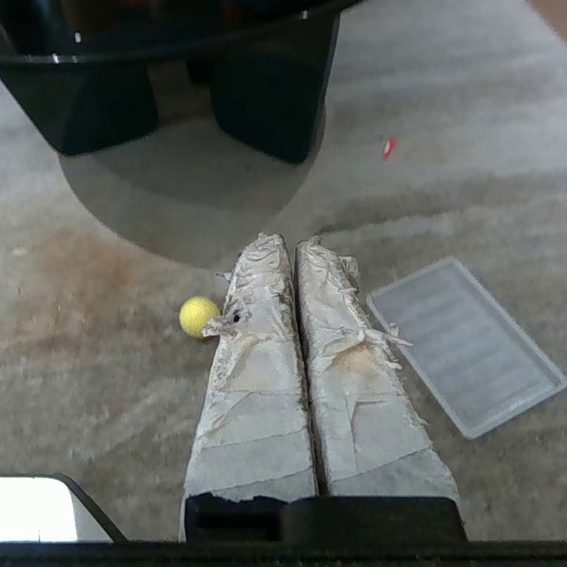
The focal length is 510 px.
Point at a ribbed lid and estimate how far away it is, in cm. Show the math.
Pixel: (466, 346)
Edges: (415, 273), (519, 413)
Apparent span = √((519 - 415)² + (413 - 273)²) = 174 px
True span ≈ 27.3 cm
Depth = focal length · true span / apparent span = 510 · 27.3 / 174 = 80.0 cm
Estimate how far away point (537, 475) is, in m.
0.687
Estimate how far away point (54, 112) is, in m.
1.031
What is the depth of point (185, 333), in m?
0.864
